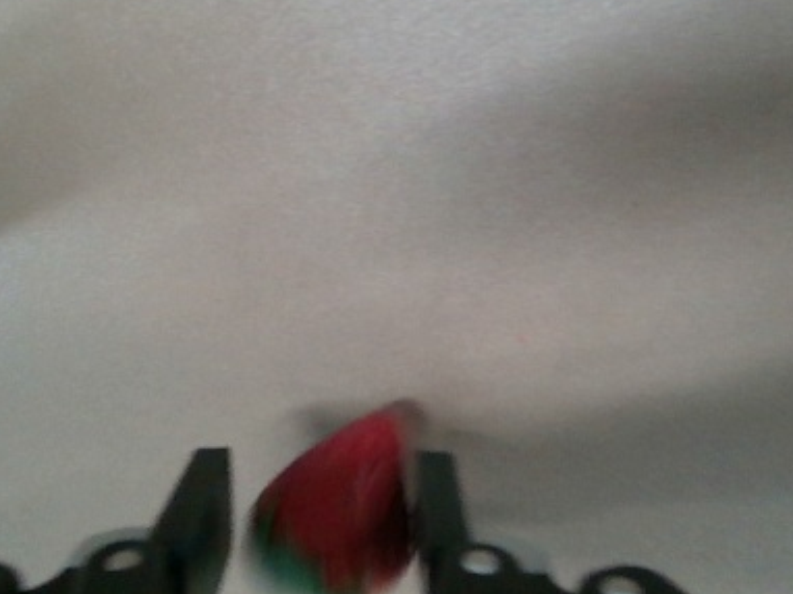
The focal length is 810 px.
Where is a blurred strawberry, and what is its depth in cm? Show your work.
Location: (343, 514)
Opposite edges: (270, 580), (414, 464)
Span in pixels = sqrt((414 - 270)^2 + (580 - 464)^2) = 185 px
Physical span: about 3.4 cm
Depth = focal length * physical span / span in pixels = 810 * 3.4 / 185 = 14.9 cm
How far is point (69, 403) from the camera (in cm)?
20.0
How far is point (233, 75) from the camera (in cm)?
16.4
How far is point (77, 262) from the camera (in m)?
0.189
